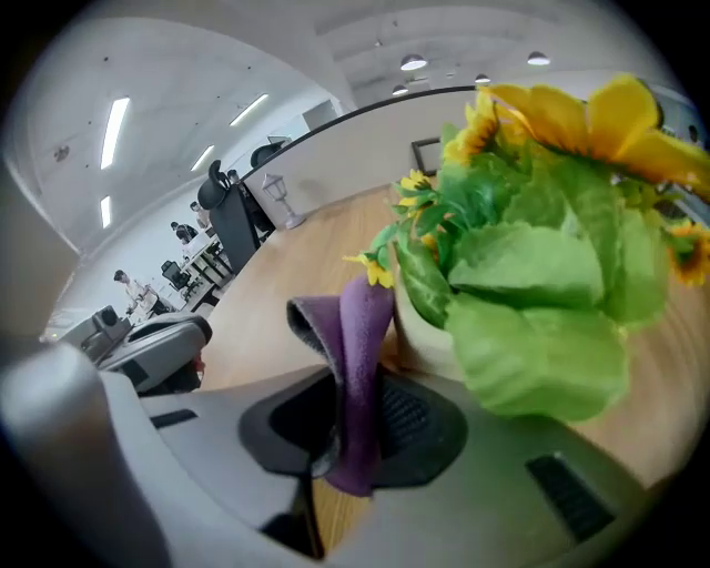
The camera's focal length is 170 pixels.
[INFO] farther object (the surface at 213,334 | the cloth located at 354,378): the surface at 213,334
[INFO] estimated depth of the surface at 234,189: 54.0 centimeters
[INFO] straight-line distance the cloth located at 354,378 to the surface at 334,223: 39.4 centimeters
[INFO] the surface at 423,134 z distance from camera: 37.7 centimeters
[INFO] sensor-to-surface at 221,184 distance: 54.1 centimeters
[INFO] estimated 3D distance, the surface at 221,184 to the surface at 234,189: 9.2 centimeters
[INFO] the surface at 209,291 z distance from camera: 82.7 centimeters
[INFO] the surface at 334,223 observed depth: 41.8 centimeters
